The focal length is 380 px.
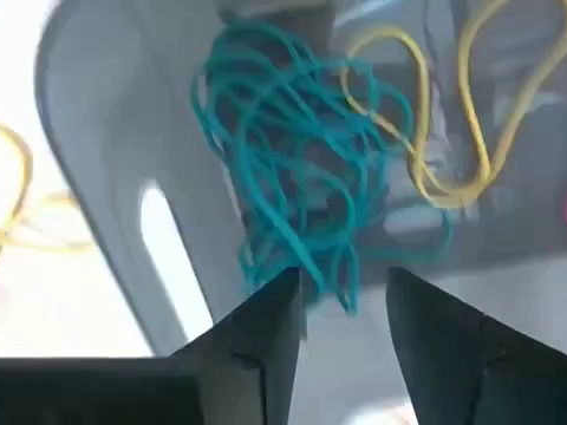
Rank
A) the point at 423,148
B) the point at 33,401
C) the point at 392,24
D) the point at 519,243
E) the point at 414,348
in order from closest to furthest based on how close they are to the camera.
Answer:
the point at 33,401
the point at 414,348
the point at 392,24
the point at 423,148
the point at 519,243

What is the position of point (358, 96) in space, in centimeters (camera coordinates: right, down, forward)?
(2.8, -4.2, 13.9)

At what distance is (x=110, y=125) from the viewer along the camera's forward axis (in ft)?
0.481

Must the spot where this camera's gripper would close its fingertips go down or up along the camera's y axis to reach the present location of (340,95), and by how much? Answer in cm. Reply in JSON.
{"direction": "up", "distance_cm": 6.2}

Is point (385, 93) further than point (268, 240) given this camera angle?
No

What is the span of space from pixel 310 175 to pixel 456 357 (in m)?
0.097

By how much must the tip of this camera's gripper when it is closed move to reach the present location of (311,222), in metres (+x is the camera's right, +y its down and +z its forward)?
(-0.006, -0.015, 0.052)

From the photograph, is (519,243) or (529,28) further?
(519,243)

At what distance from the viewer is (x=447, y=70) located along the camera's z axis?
13.4 centimetres

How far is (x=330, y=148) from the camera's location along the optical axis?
0.480ft

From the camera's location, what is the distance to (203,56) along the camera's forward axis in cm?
13.6

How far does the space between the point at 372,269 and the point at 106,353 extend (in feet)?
0.461

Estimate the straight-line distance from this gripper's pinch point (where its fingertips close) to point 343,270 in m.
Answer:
0.064

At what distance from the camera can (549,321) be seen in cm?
19.5

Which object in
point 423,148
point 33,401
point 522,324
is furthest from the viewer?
point 522,324

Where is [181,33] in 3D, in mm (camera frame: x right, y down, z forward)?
(-34, -61, 133)

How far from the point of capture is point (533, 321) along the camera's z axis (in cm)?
19.5

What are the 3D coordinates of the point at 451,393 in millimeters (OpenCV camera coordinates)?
(30, 33, 67)

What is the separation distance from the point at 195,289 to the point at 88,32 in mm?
111

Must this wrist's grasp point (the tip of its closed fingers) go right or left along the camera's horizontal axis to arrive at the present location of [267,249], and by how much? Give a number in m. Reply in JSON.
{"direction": "left", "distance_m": 0.024}

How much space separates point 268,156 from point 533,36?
10.4cm

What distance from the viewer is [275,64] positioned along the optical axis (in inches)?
5.24

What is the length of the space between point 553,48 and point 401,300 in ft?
0.373

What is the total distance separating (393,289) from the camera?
96mm

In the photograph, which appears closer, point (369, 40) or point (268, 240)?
point (369, 40)

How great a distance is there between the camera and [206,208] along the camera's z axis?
163mm

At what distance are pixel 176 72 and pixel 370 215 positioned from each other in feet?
0.306
